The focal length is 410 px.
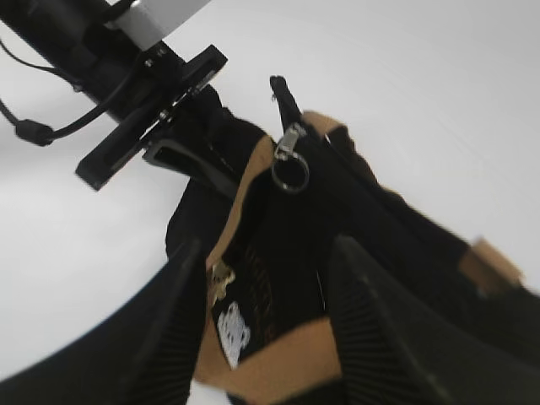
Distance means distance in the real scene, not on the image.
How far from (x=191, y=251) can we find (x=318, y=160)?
0.670 ft

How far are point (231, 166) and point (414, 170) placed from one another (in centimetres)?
23.1

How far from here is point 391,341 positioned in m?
0.072

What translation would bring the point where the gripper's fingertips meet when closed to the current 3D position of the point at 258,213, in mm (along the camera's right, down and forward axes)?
(-9, -5, 202)

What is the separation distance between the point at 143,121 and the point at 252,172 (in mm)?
91

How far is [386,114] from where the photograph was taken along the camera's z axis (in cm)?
53.0

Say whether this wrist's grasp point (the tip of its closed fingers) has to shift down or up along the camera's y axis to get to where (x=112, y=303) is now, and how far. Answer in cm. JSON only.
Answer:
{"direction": "down", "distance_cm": 7.9}

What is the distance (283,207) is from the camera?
316mm

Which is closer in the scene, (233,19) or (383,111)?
(383,111)

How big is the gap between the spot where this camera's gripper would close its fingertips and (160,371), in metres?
0.052

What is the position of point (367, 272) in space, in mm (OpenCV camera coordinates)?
(22, 20, 97)

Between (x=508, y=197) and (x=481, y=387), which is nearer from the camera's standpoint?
(x=481, y=387)

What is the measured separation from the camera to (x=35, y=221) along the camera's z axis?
1.418 feet

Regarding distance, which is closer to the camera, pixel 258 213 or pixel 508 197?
pixel 258 213

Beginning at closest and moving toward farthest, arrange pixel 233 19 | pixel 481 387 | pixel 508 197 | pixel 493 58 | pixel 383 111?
pixel 481 387, pixel 508 197, pixel 383 111, pixel 493 58, pixel 233 19

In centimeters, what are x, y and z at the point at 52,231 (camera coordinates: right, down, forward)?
(-22.3, 4.5, 42.4)

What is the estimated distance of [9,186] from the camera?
0.463m

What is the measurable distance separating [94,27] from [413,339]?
0.986 feet

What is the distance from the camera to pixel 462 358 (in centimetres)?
6.7

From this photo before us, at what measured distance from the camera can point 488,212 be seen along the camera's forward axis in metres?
0.432

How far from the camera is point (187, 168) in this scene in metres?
0.356

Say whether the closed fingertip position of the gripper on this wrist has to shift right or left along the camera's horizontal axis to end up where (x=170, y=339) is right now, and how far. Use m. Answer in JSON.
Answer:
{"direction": "left", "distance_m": 0.018}

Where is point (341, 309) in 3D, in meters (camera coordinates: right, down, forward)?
(0.018, 0.031, 0.105)

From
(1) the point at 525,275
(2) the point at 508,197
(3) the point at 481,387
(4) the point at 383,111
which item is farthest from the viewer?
(4) the point at 383,111

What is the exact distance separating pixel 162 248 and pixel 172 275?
0.328m

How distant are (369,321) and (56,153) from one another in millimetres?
499

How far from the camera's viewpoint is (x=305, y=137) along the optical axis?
31.3 centimetres
